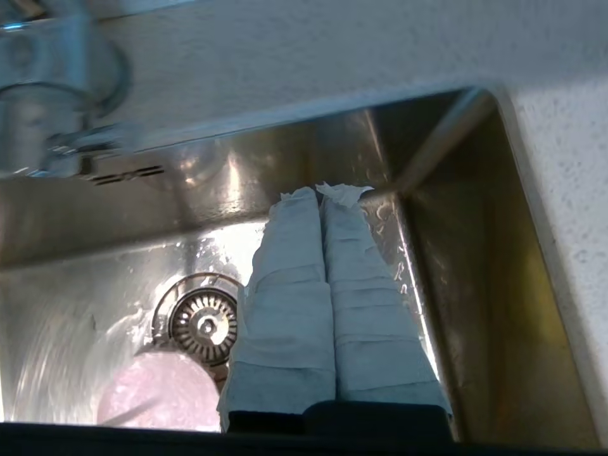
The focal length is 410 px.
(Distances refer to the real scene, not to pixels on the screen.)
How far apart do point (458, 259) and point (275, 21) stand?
0.25m

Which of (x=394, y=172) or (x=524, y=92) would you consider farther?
(x=394, y=172)

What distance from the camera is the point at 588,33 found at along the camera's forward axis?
10.74 inches

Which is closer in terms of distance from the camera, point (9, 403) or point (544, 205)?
point (544, 205)

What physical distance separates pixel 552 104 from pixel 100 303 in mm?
452

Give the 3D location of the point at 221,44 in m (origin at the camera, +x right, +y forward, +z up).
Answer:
(-0.055, 0.268, 0.122)

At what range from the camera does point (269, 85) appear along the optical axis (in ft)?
0.87

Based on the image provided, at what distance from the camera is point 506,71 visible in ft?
0.88

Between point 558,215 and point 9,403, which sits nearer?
point 558,215

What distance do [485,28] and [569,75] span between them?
60 mm

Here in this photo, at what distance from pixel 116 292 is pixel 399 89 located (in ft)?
1.19

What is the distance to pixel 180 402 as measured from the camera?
15.39 inches

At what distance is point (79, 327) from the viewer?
43.6 cm

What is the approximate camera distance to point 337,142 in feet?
1.04

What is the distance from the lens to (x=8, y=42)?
0.18 meters

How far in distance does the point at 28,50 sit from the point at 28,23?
0.01m

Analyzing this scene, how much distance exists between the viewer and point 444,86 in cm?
27.2

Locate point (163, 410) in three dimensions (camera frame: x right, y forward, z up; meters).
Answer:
(-0.138, 0.389, -0.178)

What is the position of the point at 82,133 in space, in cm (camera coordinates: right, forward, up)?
(-11.1, 19.7, 4.7)

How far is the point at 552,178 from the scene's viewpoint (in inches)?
10.01

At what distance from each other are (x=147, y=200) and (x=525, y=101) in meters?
0.29
